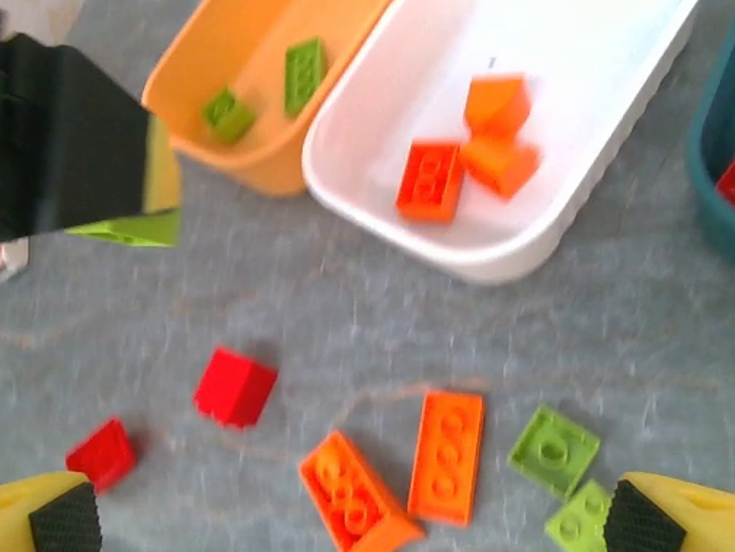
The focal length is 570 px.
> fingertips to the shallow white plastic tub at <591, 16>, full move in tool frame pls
Right: 0.158 m, then up: 0.069 m, then forward: 0.340 m
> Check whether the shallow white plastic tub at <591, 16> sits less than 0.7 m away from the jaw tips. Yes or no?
Yes
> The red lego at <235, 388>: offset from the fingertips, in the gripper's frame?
Left: 0.069 m, then down: 0.133 m, then forward: 0.213 m
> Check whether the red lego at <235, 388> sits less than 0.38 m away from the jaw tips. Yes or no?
Yes
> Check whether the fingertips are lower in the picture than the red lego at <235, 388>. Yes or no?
Yes
